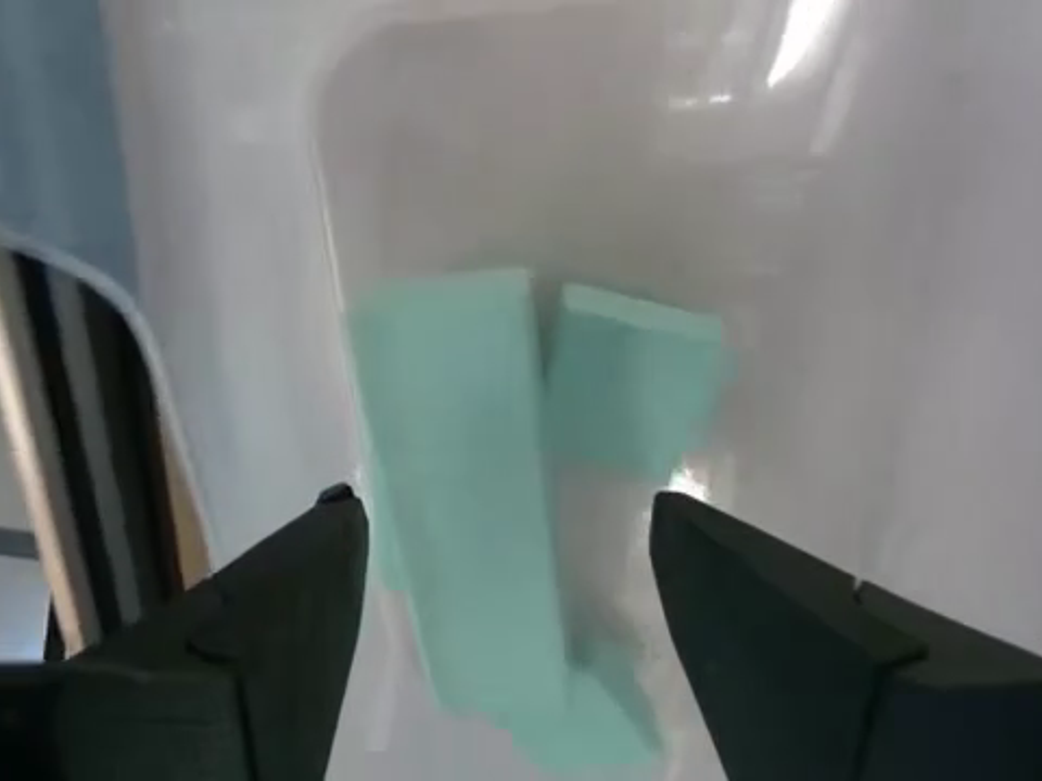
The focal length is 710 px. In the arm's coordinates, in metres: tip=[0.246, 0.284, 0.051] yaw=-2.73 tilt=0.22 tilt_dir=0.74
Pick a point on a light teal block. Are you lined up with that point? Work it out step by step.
Light teal block: pixel (639, 365)
Where the gripper would land: (532, 440)
Error right in the picture ≈ 0.019 m
Error up in the picture ≈ 0.013 m
Picture right, in the arm's axes = (cos(yaw), sin(yaw)) = (cos(-2.73), sin(-2.73)) = (-0.916, -0.400)
Picture up, in the arm's axes = (-sin(yaw), cos(yaw)) = (0.400, -0.916)
Move = error right × picture right + error up × picture up = 0.019 × (-0.916, -0.400) + 0.013 × (0.400, -0.916) = (-0.012, -0.020) m
Target = tip + move = (0.246, 0.284) + (-0.012, -0.020) = (0.234, 0.264) m
Distance to move = √((-0.012)² + (-0.020)²) = 0.023 m
Lined up (within 0.02 m)? 0.023 ≥ 0.02, so no
